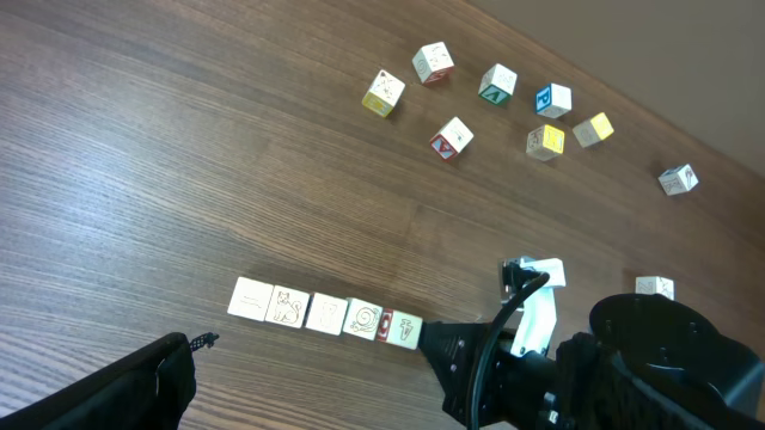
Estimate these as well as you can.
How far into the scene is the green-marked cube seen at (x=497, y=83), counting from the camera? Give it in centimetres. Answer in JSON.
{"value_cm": 44.3}
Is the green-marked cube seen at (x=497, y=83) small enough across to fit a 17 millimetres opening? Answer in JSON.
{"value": false}
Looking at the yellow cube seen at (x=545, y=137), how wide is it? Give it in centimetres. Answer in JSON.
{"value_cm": 4.2}
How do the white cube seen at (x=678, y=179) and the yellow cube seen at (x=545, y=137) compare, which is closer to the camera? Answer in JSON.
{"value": "yellow cube"}
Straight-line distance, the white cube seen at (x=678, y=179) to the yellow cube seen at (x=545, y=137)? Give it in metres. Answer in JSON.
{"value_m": 0.232}
